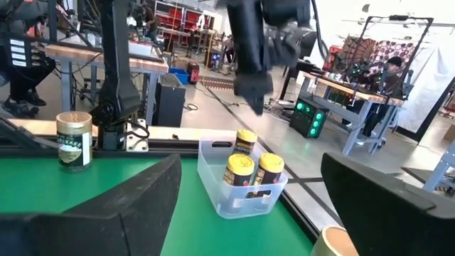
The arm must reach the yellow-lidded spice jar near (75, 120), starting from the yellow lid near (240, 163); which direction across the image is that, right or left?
left

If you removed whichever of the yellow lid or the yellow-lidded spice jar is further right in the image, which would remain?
the yellow-lidded spice jar

